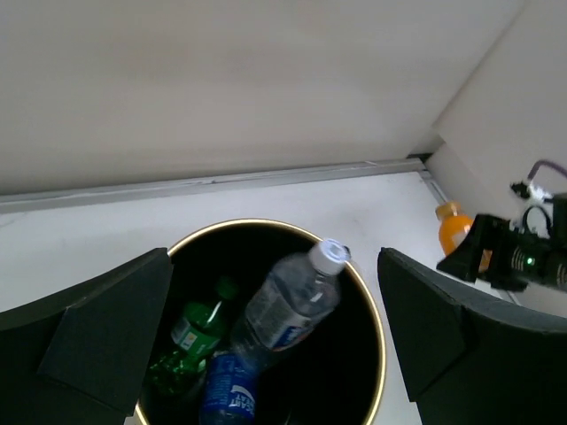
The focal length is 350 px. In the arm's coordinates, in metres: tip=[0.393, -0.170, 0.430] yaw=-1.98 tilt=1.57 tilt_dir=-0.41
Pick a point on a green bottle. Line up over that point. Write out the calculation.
Green bottle: pixel (189, 331)
Spot straight below the gripper: (200, 400)
Error right in the image ≈ -0.025 m
Error up in the image ≈ 0.068 m
Image right, in the arm's axes = (cos(yaw), sin(yaw)) = (cos(-1.98), sin(-1.98)) = (-0.398, -0.917)
Image up, in the arm's axes = (-sin(yaw), cos(yaw)) = (0.917, -0.398)
Move = error right * image right + error up * image up = -0.025 * (-0.398, -0.917) + 0.068 * (0.917, -0.398) = (0.072, -0.004) m
New position = tip + move = (0.393, -0.170) + (0.072, -0.004) = (0.465, -0.174) m
Length of the move = sqrt(0.072^2 + (-0.004)^2) = 0.072 m
Lined up before the move (within 0.02 m)? 0.072 >= 0.02, so no
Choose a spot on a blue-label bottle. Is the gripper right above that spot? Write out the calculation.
Blue-label bottle: pixel (226, 390)
Spot straight below the gripper: (200, 400)
Error right in the image ≈ 0.025 m
Error up in the image ≈ 0.009 m
Image right, in the arm's axes = (cos(yaw), sin(yaw)) = (cos(-1.98), sin(-1.98)) = (-0.398, -0.917)
Image up, in the arm's axes = (-sin(yaw), cos(yaw)) = (0.917, -0.398)
Move = error right * image right + error up * image up = 0.025 * (-0.398, -0.917) + 0.009 * (0.917, -0.398) = (-0.002, -0.027) m
New position = tip + move = (0.393, -0.170) + (-0.002, -0.027) = (0.391, -0.197) m
Length of the move = sqrt((-0.002)^2 + (-0.027)^2) = 0.027 m
Lined up (within 0.02 m)? 0.027 >= 0.02, so no
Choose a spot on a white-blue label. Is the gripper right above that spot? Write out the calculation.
White-blue label: pixel (285, 307)
Spot straight below the gripper: (200, 400)
Error right in the image ≈ 0.058 m
Error up in the image ≈ 0.060 m
Image right, in the arm's axes = (cos(yaw), sin(yaw)) = (cos(-1.98), sin(-1.98)) = (-0.398, -0.917)
Image up, in the arm's axes = (-sin(yaw), cos(yaw)) = (0.917, -0.398)
Move = error right * image right + error up * image up = 0.058 * (-0.398, -0.917) + 0.060 * (0.917, -0.398) = (0.032, -0.077) m
New position = tip + move = (0.393, -0.170) + (0.032, -0.077) = (0.425, -0.247) m
Length of the move = sqrt(0.032^2 + (-0.077)^2) = 0.083 m
Lined up (within 0.02 m)? 0.083 >= 0.02, so no
